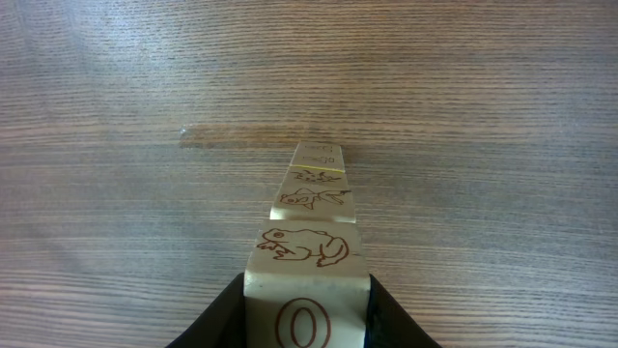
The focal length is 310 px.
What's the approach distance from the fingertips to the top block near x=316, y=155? Roughly 103 mm ahead of the tips.
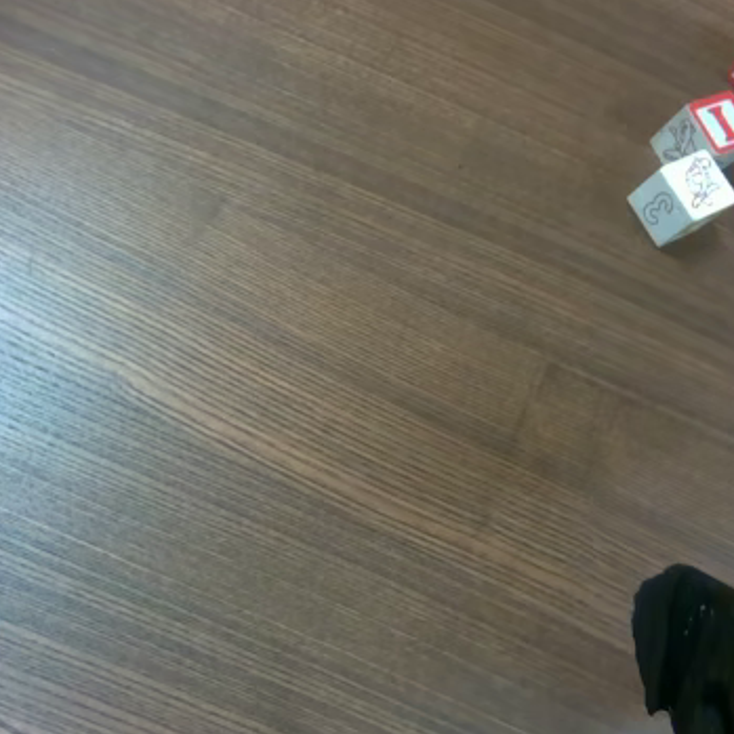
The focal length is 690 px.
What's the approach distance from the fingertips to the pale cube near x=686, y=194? Roughly 245 mm ahead of the tips.
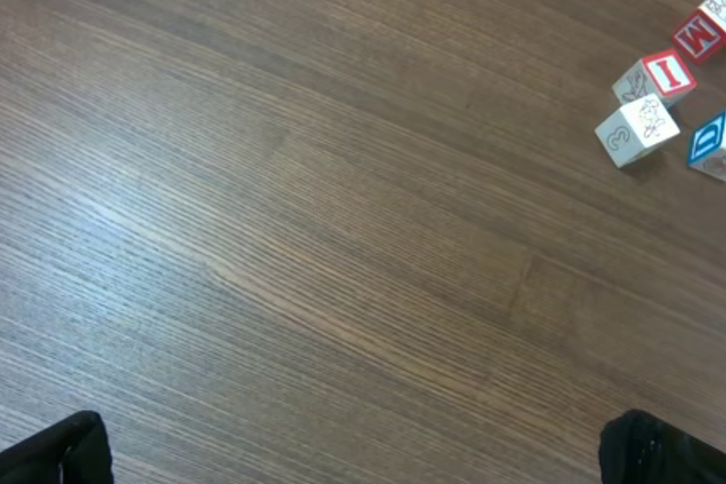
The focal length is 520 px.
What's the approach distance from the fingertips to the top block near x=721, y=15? Roughly 316 mm ahead of the tips.
